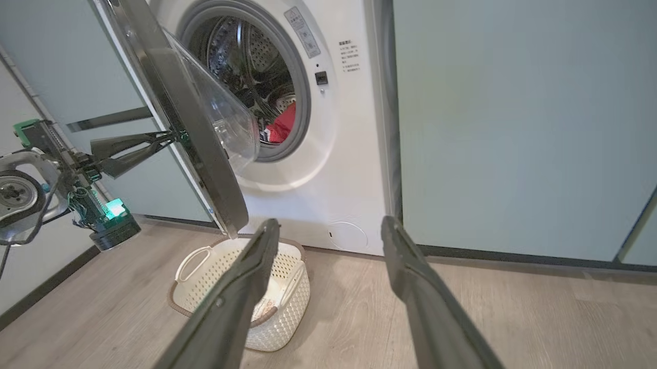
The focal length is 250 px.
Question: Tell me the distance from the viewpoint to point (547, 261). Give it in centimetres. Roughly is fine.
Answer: 55 centimetres

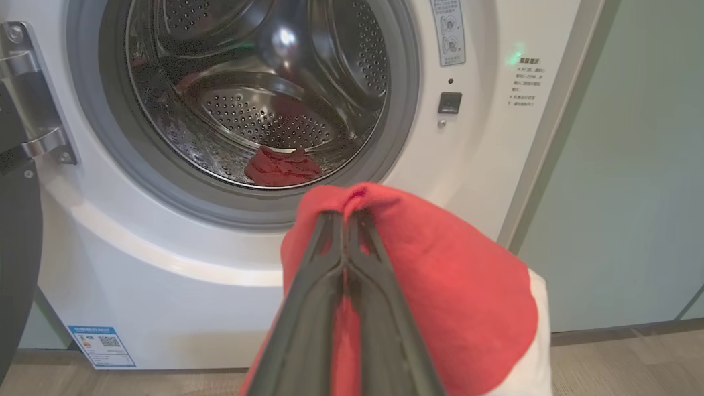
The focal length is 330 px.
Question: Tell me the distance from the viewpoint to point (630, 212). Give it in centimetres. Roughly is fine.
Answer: 44 centimetres

